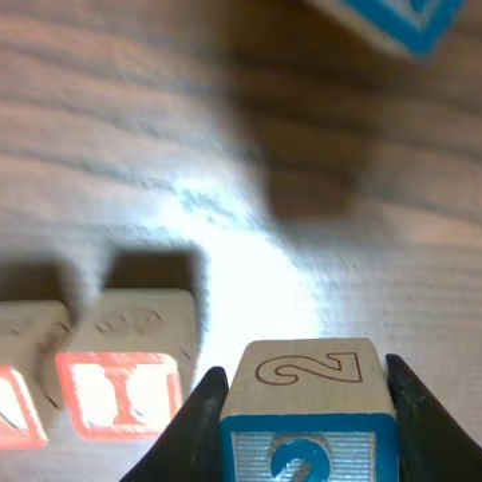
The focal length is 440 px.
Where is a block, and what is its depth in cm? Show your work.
Position in the image: (307, 417)
Edge pixels: (222, 410), (392, 410)
Size in the image = 392 − 222 = 170 px
Actual size ≈ 2.8 cm
Distance = focal length × actual size / size in the image = 440 × 2.8 / 170 = 7.2 cm
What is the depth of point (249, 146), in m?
0.12
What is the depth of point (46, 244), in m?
0.13
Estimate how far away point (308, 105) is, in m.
0.11
